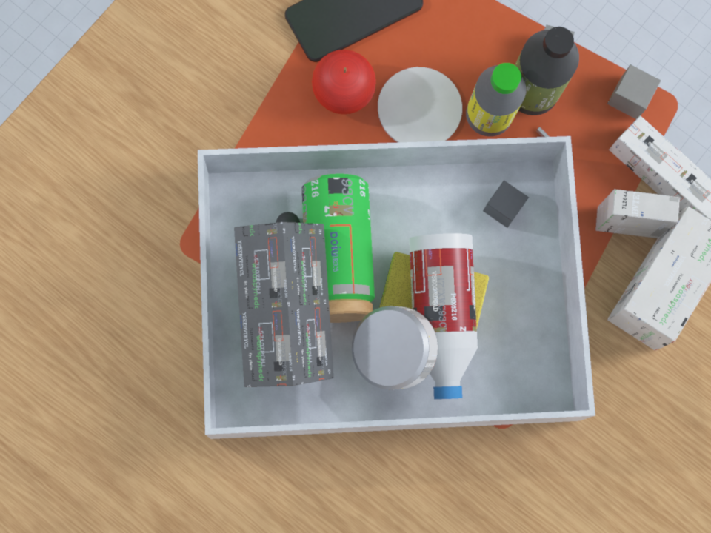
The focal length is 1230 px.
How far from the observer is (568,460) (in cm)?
133.4

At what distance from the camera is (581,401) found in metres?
1.305

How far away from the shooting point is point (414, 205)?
137.9 centimetres

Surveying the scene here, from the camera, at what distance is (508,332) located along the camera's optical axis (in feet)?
4.445

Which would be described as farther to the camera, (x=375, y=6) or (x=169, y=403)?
(x=375, y=6)

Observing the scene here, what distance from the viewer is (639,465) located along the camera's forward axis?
1.336 meters

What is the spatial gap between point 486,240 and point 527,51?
0.215 m

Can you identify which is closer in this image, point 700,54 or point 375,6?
point 375,6

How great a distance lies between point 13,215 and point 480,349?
0.536m

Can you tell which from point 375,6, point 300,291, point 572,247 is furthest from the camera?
point 375,6

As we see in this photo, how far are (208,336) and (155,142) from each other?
0.824 ft

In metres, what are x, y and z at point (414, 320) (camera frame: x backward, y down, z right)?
(-1.243, 0.055, 0.059)

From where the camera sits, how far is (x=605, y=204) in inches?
53.13

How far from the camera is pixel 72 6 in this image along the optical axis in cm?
231.2

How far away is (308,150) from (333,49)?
15.8 cm

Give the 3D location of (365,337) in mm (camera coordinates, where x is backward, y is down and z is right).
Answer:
(-1262, 73, 10)

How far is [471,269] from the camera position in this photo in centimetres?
129.1
